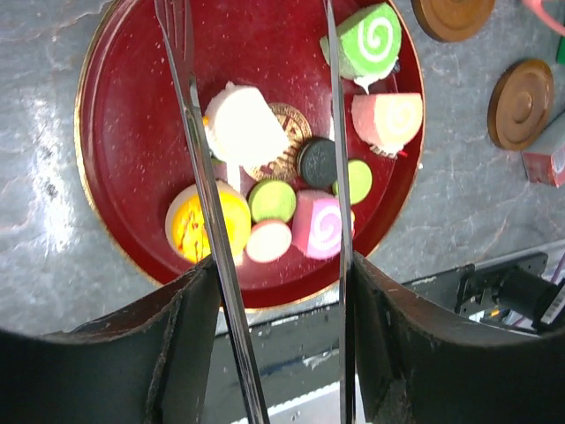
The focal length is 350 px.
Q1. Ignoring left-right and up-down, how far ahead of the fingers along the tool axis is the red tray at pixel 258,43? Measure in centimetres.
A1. approximately 19.5 centimetres

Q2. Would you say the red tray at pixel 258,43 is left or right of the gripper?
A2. left

